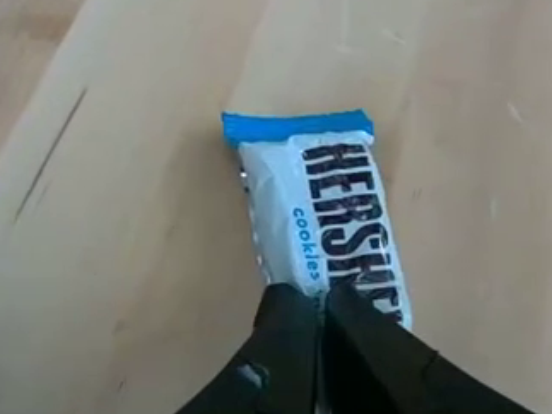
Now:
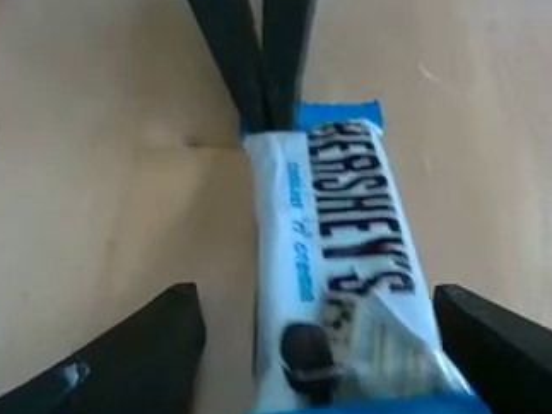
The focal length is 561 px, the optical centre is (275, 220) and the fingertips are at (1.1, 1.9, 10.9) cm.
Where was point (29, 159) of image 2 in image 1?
[107, 126]
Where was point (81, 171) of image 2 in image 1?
[153, 149]
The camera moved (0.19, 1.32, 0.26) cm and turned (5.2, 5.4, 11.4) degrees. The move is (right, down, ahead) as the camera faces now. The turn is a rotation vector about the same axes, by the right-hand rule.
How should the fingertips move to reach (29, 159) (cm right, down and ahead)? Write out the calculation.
Same point in image 1: (107, 126)
Lens distortion: small
With the camera's turn undone = (107, 126) rotated by (-5.2, -5.4, -11.4) degrees = (39, 216)
Disparity in y = 216 - 159 = 57 px
Pixels from centre = 216 - 220 = -4 px
Depth = (focal length · move down - pixels from centre · move ahead) / disparity = (561 · 1.32 - (-4) · 0.26) / 57 = (740.52 - (-1.04)) / 57 = 741.56 / 57 = 13.0 cm
Right of the camera = (x - centre x) · depth / focal length = (29 - 275) · 13.0 / 561 = -5.7 cm
Down from the camera = (y - centre y) · depth / focal length = (159 - 220) · 13.0 / 561 = -1.4 cm
Offset = (right, down, depth) - fingertips = (-5.7, -1.4, 13.0) - (1.1, 1.9, 10.9) = (-6.8, -3.3, 2.1) cm
Between the fingers? no
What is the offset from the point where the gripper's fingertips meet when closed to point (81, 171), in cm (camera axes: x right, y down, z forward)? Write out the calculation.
Same point in image 1: (153, 149)
Lens distortion: small
With the camera's turn undone = (153, 149) rotated by (-5.2, -5.4, -11.4) degrees = (91, 230)
Disparity in y = 230 - 171 = 59 px
Pixels from centre = 230 - 220 = 10 px
Depth = (focal length · move down - pixels from centre · move ahead) / disparity = (561 · 1.32 - 10 · 0.26) / 59 = (740.52 - 2.6) / 59 = 737.92 / 59 = 12.5 cm
Right of the camera = (x - centre x) · depth / focal length = (81 - 275) · 12.5 / 561 = -4.3 cm
Down from the camera = (y - centre y) · depth / focal length = (171 - 220) · 12.5 / 561 = -1.1 cm
Offset = (right, down, depth) - fingertips = (-4.3, -1.1, 12.5) - (1.1, 1.9, 10.9) = (-5.4, -3.0, 1.6) cm
Between the fingers? no
